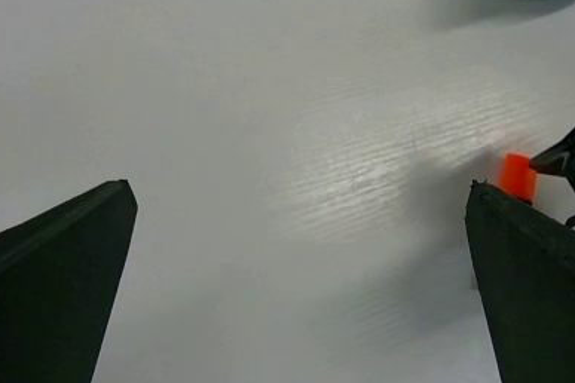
**Question:** Does the orange-capped marker at (517, 178) have to be shifted right or left in the frame to come in line with the gripper?
**Answer:** Left

**Question:** If we drive the gripper forward 31 cm, do the fingertips go past the point where they'd be even with the orange-capped marker at (517, 178)? Return a boolean.
**Answer:** True

